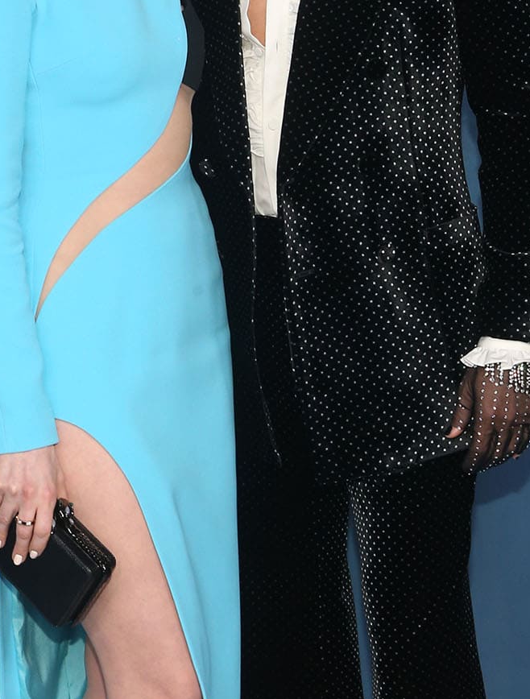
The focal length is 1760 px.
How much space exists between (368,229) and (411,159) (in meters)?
0.10

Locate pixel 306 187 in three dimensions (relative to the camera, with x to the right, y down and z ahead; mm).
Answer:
(53, -209, 2265)

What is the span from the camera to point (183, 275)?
7.55 feet

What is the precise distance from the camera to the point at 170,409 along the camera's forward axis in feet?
7.56

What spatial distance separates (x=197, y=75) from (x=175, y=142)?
95 mm

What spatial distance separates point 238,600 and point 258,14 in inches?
31.5

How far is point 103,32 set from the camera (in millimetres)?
2202

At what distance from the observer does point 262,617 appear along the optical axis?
2525 mm

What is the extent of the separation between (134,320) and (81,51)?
0.35 m

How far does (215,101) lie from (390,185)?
259mm

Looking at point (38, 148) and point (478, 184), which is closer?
point (38, 148)

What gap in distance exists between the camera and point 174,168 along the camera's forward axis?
2310 mm

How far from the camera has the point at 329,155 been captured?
7.38 feet

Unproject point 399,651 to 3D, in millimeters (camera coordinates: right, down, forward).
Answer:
(183, 414, 2401)

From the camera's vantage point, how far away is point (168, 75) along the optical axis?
2264 millimetres

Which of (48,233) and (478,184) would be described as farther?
(478,184)

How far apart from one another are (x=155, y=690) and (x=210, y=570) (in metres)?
0.18

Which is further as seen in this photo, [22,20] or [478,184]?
[478,184]

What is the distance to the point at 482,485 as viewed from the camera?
2.88 m

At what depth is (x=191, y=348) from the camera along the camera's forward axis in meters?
2.33

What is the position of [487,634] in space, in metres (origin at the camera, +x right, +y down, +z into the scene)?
(0.37, 0.47, 2.91)
